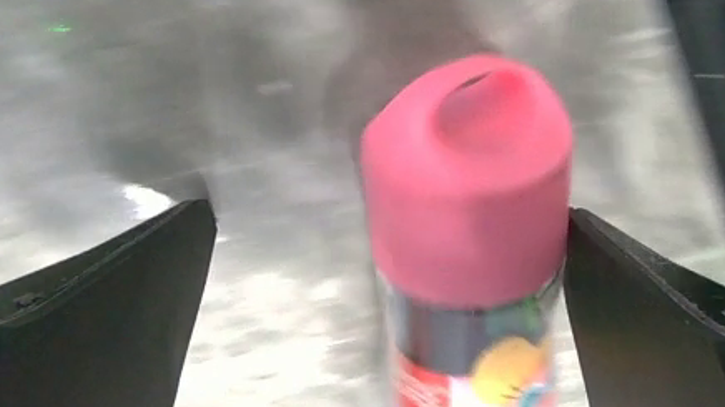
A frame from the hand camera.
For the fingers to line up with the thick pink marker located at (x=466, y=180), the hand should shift 1.7 cm to the right.
